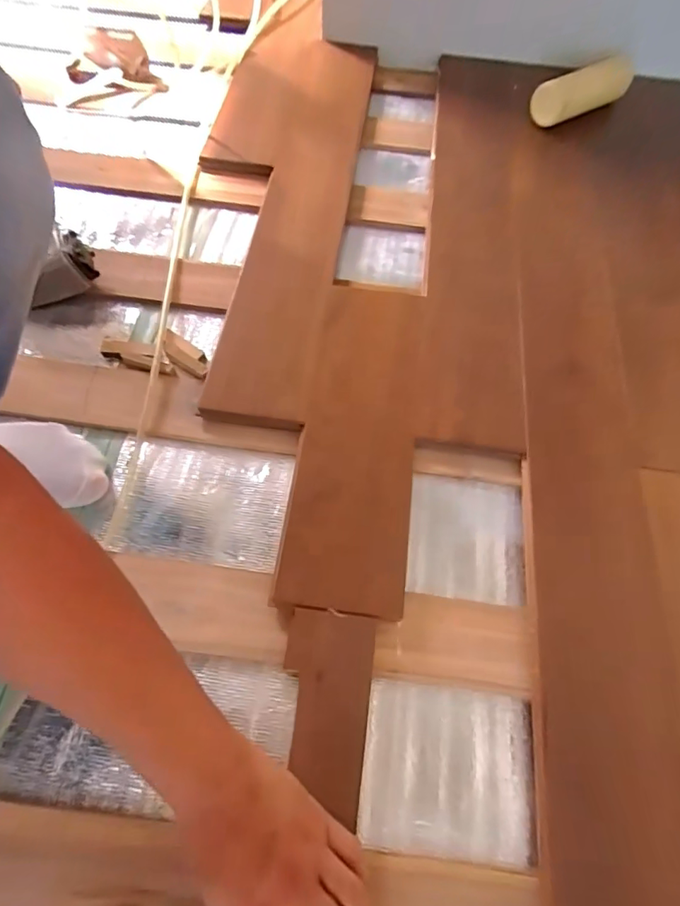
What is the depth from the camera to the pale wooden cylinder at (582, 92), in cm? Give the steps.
Edges: (529, 112), (633, 70)
Physical span across the line of sight ≈ 19.5 cm
Apparent span = √((633 - 529)² + (112 - 70)²) = 112 px
Focal length ≈ 490 px
Distance = focal length · physical span / apparent span = 490 · 19.5 / 112 = 85.3 cm
